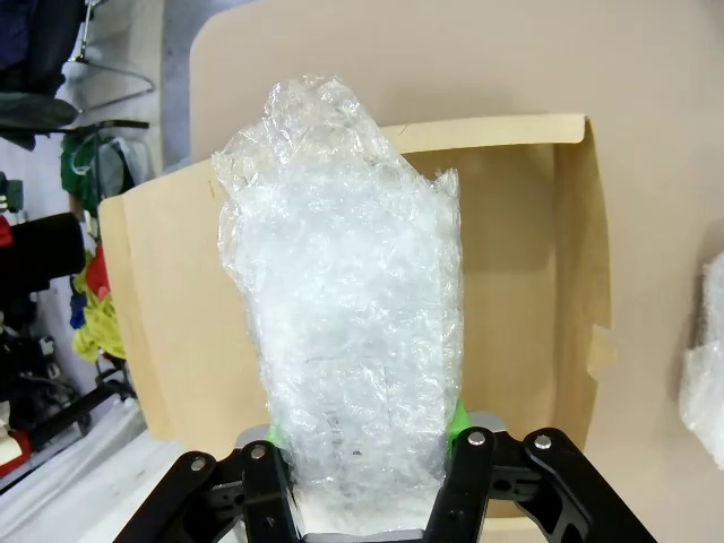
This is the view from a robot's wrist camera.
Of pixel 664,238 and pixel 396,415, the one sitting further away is pixel 664,238.
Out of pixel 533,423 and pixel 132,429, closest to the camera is pixel 533,423.
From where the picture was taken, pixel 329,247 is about 98 mm away.
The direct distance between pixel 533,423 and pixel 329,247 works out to 264 mm.
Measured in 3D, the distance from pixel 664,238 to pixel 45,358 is 2509 mm.
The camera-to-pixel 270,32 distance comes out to 272 mm.
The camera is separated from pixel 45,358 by 1725 mm.
